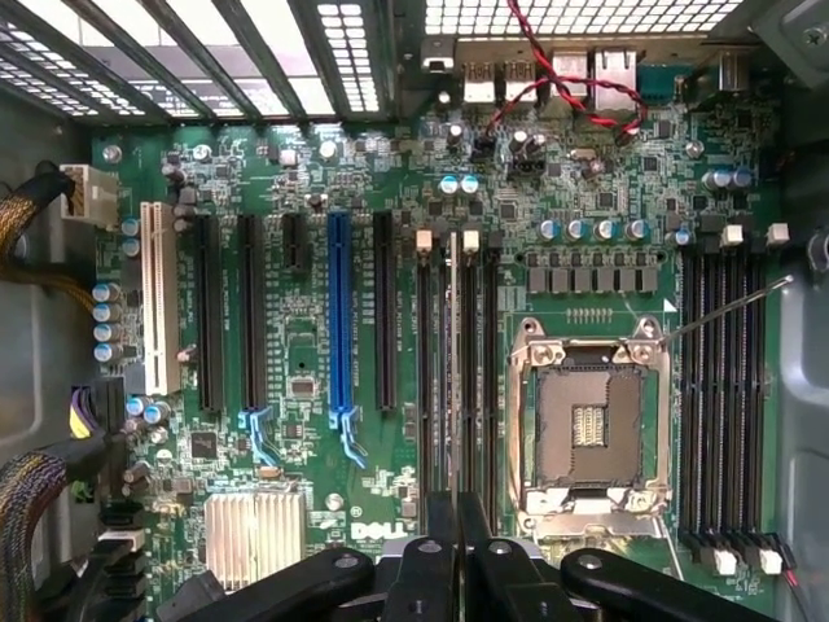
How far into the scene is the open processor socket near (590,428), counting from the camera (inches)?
9.5 in.

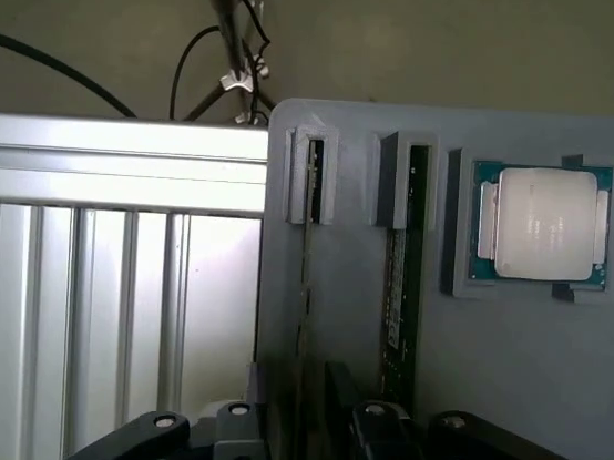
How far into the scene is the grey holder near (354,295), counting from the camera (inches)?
7.0 in.

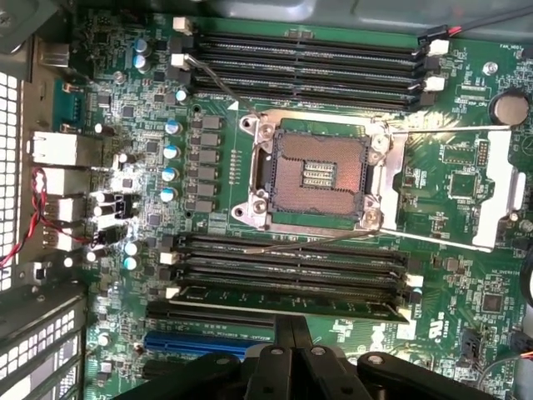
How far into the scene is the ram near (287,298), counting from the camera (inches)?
8.0 in.

